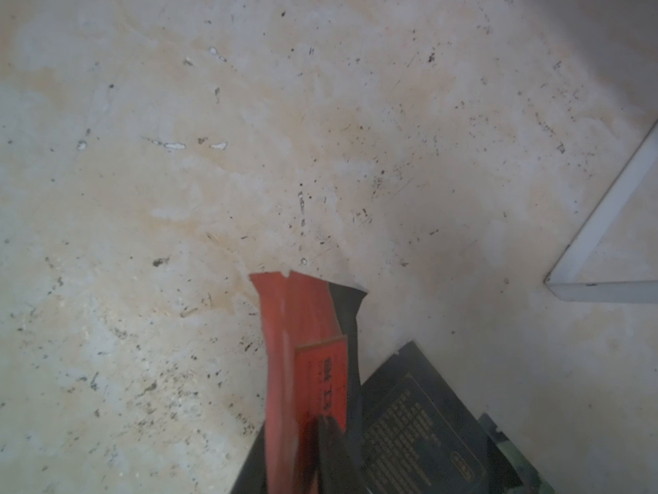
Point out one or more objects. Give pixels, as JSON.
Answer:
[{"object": "red sachet", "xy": [297, 344]}]

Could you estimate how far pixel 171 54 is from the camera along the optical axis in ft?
0.456

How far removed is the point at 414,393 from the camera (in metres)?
0.135

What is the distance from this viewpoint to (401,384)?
13.5cm

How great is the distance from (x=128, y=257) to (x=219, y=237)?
42 millimetres

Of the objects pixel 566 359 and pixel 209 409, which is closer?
pixel 209 409

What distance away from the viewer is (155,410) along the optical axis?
116mm

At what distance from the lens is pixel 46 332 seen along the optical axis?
0.111 metres

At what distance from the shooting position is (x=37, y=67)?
12.4cm

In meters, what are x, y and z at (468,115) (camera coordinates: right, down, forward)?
(0.077, -0.068, 0.170)

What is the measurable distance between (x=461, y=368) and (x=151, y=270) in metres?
0.160

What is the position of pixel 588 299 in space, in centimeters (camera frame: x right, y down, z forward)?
(12.7, 2.5, 15.2)

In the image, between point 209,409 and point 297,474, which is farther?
point 209,409

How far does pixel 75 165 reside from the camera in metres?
0.122

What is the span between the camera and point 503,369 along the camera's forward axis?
0.154 m

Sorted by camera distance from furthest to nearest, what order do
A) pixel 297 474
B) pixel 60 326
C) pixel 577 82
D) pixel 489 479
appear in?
pixel 577 82 > pixel 489 479 > pixel 60 326 > pixel 297 474

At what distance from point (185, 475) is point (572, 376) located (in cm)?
20.2

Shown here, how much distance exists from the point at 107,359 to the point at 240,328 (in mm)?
60
